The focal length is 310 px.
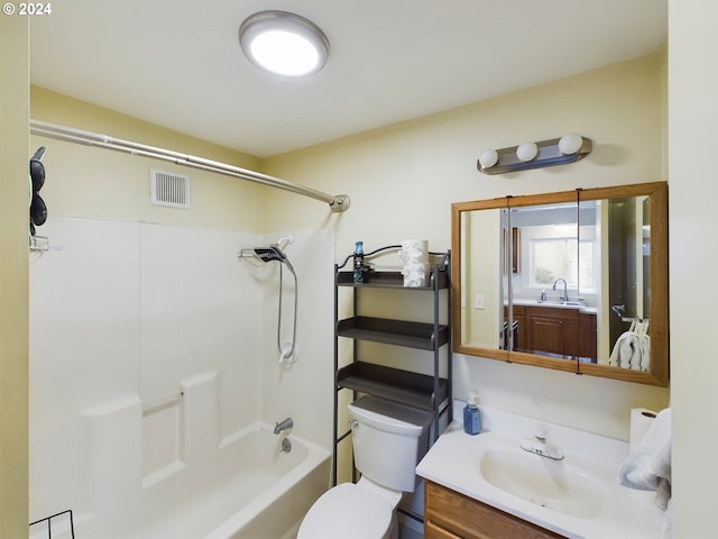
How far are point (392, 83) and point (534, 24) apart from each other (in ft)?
1.94

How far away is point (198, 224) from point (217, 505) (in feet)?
6.13

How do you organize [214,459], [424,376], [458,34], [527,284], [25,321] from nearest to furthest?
[25,321], [458,34], [527,284], [424,376], [214,459]

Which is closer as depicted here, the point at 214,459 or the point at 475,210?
the point at 475,210

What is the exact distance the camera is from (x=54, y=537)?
149 centimetres

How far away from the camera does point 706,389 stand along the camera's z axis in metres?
0.39

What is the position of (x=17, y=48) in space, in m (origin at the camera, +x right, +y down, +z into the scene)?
(-0.44, -0.28, 0.40)

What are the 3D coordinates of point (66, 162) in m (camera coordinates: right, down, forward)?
(-1.48, -0.54, 1.57)

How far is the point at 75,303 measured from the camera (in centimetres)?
157

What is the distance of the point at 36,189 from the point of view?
85cm

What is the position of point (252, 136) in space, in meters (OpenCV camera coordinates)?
(-0.71, -0.89, 2.08)

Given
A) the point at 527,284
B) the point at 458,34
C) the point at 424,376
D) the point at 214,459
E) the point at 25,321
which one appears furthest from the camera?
the point at 214,459

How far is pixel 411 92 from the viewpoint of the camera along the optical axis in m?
1.53

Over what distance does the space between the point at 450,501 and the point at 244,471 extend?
5.65ft

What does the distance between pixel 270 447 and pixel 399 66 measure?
258 centimetres

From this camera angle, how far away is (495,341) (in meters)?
1.53

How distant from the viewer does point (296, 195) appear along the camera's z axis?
7.58ft

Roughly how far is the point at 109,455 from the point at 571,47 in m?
2.87

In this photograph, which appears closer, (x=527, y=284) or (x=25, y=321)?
(x=25, y=321)

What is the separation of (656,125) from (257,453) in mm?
3001

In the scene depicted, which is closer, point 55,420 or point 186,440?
point 55,420

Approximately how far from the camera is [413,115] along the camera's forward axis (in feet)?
5.76

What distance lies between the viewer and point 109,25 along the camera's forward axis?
1.12m
